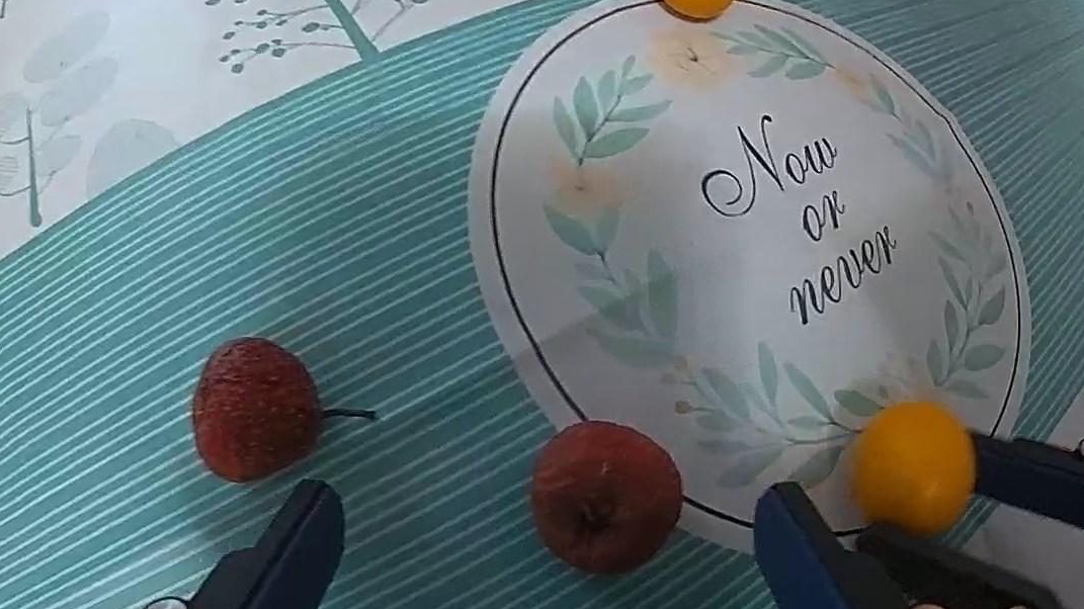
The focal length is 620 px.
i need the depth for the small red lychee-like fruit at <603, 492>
12.1 centimeters
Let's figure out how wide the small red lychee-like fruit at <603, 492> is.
3.2 centimeters
